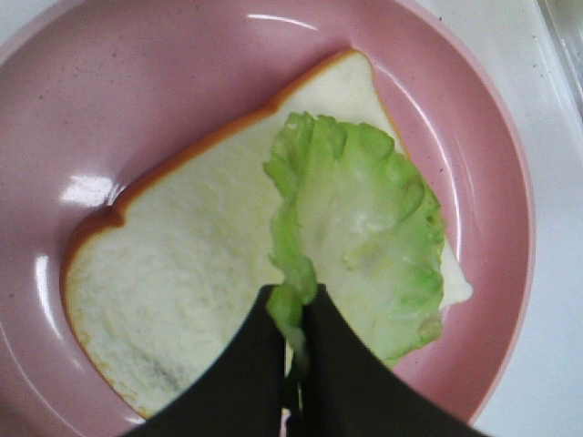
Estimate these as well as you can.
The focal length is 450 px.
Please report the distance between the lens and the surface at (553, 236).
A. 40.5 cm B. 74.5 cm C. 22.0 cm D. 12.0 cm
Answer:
C
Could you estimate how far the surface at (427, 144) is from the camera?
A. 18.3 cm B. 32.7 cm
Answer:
A
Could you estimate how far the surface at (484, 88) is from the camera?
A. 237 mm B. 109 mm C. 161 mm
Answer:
C
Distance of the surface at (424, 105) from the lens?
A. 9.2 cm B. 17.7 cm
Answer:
B
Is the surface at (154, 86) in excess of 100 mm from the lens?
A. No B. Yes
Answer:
B
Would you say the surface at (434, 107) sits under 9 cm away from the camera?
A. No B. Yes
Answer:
A
